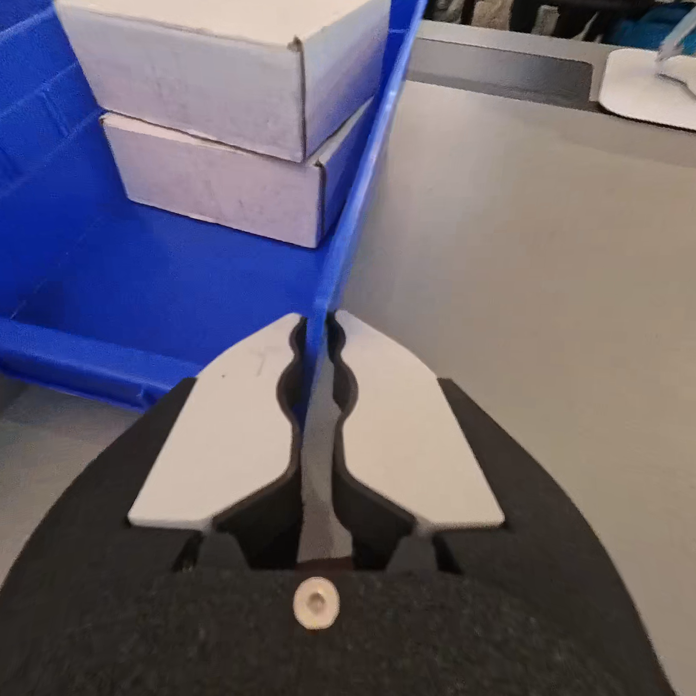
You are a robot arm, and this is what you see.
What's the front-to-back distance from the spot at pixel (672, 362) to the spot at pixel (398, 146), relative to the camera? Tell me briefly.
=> It's 11.3 centimeters deeper.
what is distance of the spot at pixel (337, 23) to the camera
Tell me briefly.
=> Looks like 17.9 centimeters.
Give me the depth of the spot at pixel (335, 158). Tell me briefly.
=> Roughly 21.4 centimeters.
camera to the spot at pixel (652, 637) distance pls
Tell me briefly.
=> Maybe 14.6 centimeters.
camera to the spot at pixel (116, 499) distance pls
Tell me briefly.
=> That's 6.3 centimeters.
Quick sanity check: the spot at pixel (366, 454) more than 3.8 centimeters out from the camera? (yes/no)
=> yes
